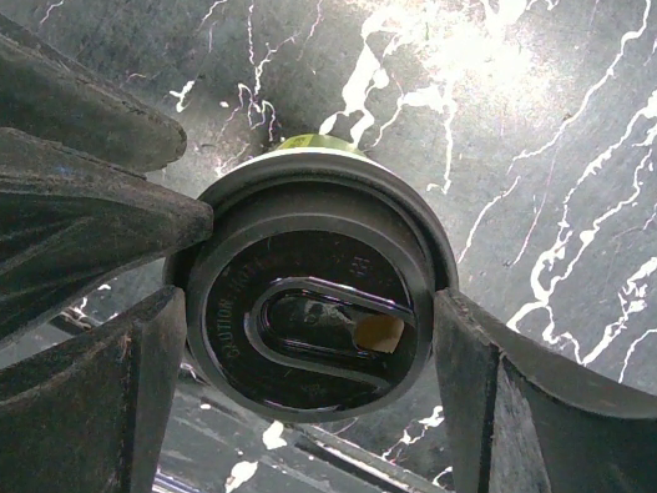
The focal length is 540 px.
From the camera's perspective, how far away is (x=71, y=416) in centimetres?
6.1

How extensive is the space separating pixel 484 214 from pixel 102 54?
19.7 centimetres

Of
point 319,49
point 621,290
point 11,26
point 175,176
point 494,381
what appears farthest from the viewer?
point 621,290

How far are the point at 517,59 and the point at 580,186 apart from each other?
72 mm

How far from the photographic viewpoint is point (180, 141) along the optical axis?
0.516ft

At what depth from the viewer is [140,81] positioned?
24.9cm

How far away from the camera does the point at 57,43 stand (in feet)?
0.794

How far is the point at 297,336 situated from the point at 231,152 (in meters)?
0.132

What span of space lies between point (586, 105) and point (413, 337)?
0.666 ft

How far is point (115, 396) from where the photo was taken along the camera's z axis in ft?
0.249

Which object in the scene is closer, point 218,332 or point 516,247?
point 218,332

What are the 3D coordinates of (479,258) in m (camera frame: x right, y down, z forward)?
(0.079, 0.006, 0.283)

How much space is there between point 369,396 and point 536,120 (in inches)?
6.58

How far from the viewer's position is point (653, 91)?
25.2cm

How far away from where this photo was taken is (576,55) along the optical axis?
246 mm

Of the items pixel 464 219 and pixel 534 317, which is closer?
pixel 464 219

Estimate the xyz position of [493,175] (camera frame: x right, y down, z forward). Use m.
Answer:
(0.082, -0.035, 0.266)

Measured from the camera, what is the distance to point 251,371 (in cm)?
15.9

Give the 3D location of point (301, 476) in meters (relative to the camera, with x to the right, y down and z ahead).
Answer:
(-0.017, 0.142, 0.338)

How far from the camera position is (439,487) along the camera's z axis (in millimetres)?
69

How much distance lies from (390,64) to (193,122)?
0.316 ft

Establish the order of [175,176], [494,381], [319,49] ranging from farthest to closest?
[175,176]
[319,49]
[494,381]

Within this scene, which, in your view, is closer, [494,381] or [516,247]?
[494,381]
